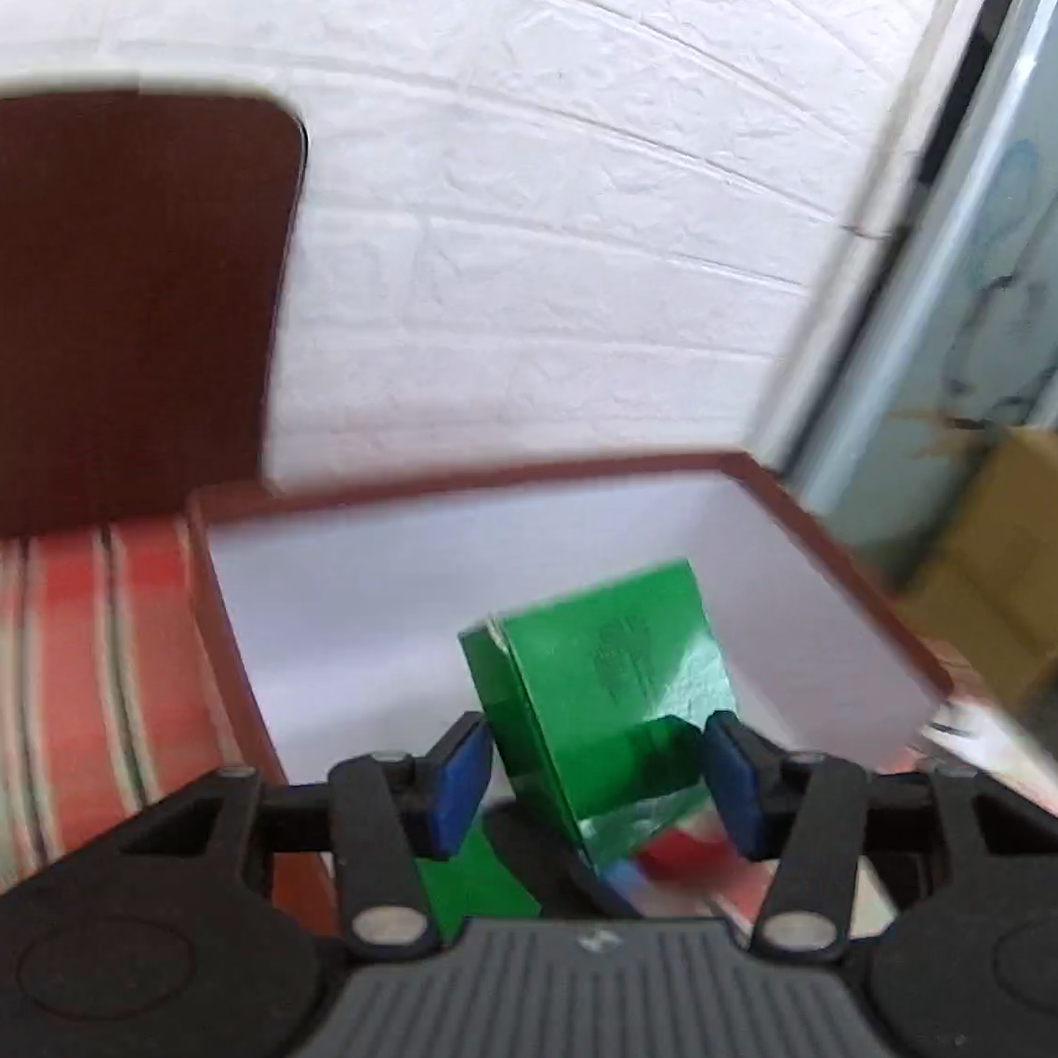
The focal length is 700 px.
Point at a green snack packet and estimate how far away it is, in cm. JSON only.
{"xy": [600, 686], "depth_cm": 13.7}
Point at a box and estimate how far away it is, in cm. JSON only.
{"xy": [1049, 535], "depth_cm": 100.8}
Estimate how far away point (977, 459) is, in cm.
116.7
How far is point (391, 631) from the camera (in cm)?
31.5
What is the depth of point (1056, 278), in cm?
89.0
